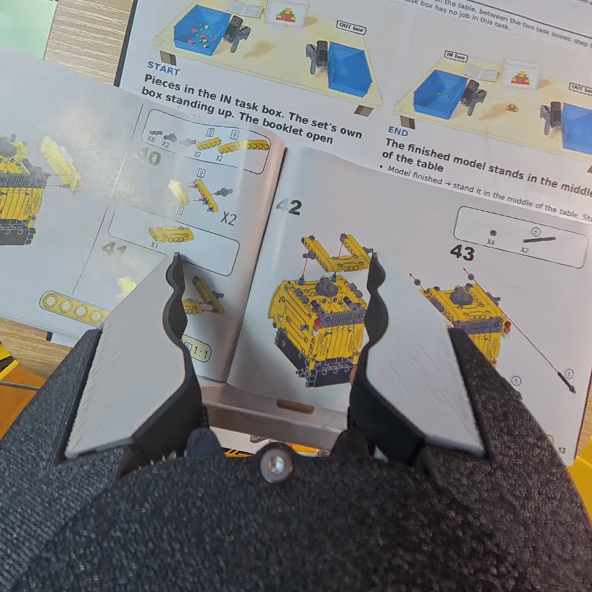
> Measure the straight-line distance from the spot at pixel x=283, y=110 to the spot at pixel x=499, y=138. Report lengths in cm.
approx. 11.8 cm
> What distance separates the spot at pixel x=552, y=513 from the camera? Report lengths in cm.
approx. 5.4 cm
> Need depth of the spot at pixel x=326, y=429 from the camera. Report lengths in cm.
approx. 14.4 cm
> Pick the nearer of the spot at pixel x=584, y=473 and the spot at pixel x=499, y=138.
the spot at pixel x=499, y=138
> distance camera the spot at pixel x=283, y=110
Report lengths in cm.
approx. 14.5 cm
